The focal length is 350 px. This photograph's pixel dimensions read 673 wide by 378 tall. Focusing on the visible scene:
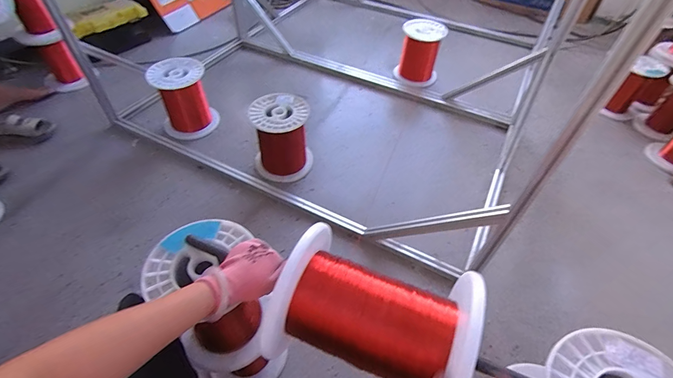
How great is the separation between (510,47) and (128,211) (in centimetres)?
193.6

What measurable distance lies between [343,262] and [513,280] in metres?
0.76

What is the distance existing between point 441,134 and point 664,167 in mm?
834

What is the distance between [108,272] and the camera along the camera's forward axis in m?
0.99

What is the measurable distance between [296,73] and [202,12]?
821 millimetres

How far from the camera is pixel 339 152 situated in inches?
53.12

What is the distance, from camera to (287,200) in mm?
1180

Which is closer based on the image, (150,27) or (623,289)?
(623,289)

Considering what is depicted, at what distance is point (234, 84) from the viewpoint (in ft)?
5.29

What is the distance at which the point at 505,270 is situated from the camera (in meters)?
1.04

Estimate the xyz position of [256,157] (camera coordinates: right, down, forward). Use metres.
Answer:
(-0.295, -0.115, 1.280)

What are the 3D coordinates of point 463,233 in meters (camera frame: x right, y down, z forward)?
(0.400, 0.141, 1.091)

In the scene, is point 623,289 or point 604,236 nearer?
point 623,289

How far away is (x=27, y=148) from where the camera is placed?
1307 mm

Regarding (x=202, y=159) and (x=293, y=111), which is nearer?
(x=293, y=111)

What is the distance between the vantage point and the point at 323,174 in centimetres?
127.2

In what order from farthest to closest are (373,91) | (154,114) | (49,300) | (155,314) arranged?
1. (373,91)
2. (154,114)
3. (49,300)
4. (155,314)

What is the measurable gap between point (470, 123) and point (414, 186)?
0.47 meters

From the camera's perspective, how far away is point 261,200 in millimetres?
1190

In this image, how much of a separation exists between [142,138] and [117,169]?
0.481ft

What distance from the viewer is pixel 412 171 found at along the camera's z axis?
130.7cm

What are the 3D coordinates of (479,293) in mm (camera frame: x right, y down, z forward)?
(170, 124, 412)

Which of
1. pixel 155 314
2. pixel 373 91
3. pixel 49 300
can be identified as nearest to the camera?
pixel 155 314
